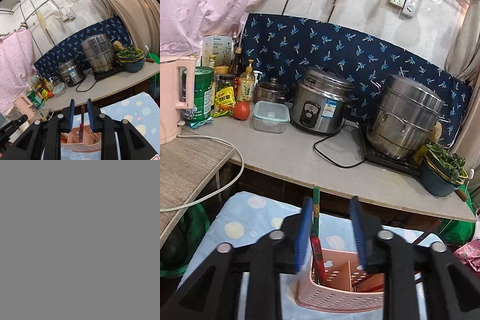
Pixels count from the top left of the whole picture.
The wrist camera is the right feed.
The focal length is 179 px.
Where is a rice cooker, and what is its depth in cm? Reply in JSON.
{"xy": [320, 101], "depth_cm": 67.9}
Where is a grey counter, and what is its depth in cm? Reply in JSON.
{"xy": [302, 152], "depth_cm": 62.3}
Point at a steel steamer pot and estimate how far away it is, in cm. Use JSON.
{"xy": [404, 117], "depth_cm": 62.1}
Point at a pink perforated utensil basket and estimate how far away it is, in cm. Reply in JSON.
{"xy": [340, 297], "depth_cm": 18.6}
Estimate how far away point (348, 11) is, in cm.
78.9
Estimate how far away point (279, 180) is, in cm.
60.9
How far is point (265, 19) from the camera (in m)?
0.730
